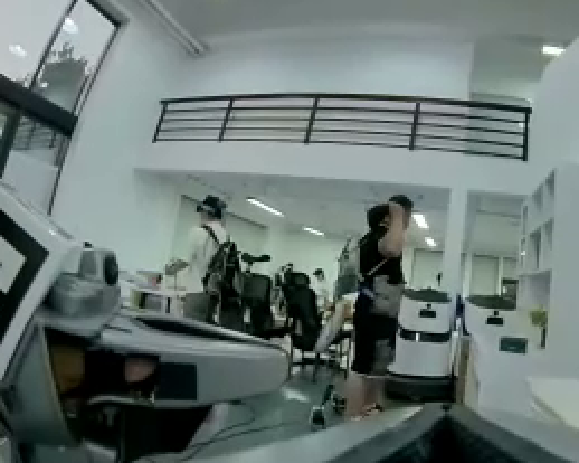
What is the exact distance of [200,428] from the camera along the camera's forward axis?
0.577ft

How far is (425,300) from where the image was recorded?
2999 millimetres

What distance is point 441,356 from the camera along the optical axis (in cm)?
278.8

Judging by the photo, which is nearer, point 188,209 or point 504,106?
point 504,106

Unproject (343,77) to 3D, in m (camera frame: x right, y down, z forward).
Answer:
(0.689, -2.378, 5.020)

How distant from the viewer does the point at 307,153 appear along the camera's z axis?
4991 millimetres

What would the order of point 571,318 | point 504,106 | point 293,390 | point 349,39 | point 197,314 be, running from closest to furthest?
1. point 571,318
2. point 197,314
3. point 293,390
4. point 504,106
5. point 349,39

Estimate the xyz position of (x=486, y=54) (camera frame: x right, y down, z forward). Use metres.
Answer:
(2.861, -2.936, 4.373)

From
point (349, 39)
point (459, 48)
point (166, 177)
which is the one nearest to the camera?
point (459, 48)

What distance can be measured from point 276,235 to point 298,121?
2248 mm

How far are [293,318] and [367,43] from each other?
4.278 metres

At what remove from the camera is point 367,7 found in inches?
188.43

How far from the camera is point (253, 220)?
6.635 meters

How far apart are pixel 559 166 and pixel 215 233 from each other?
2851 millimetres

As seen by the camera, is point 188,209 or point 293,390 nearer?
point 293,390

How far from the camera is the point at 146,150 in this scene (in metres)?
6.445

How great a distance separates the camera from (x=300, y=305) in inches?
140.86

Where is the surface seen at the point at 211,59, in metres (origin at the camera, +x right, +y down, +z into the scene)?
(-1.627, -3.143, 6.403)

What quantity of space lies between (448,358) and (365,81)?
4.075m

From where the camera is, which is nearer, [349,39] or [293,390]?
[293,390]

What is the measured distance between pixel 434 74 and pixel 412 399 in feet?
14.322

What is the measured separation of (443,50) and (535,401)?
16.938 feet

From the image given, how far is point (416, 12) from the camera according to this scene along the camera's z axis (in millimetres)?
4490
